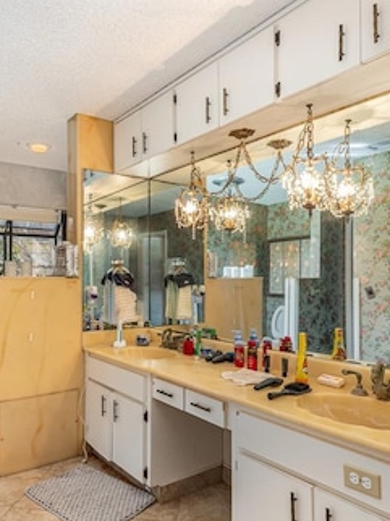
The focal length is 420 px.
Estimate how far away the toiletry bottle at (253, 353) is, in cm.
237.5
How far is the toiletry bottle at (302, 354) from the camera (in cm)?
208.9
